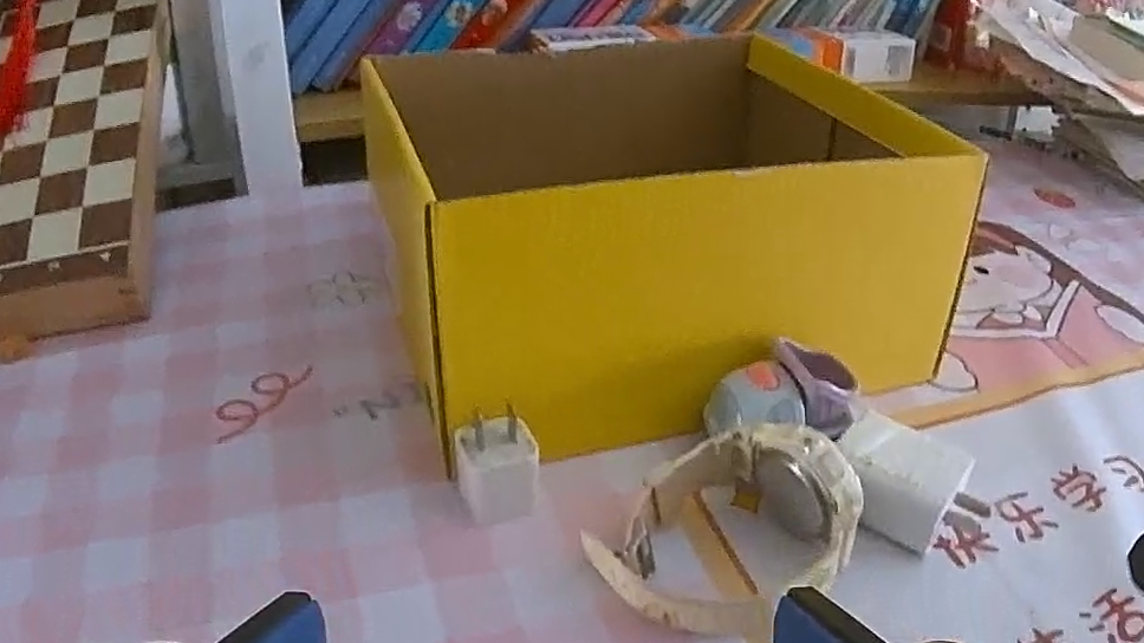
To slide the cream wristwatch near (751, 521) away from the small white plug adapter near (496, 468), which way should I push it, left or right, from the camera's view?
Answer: right
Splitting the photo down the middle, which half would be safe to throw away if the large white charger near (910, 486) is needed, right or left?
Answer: left
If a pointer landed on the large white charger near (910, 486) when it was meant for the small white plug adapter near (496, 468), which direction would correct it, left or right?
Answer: left
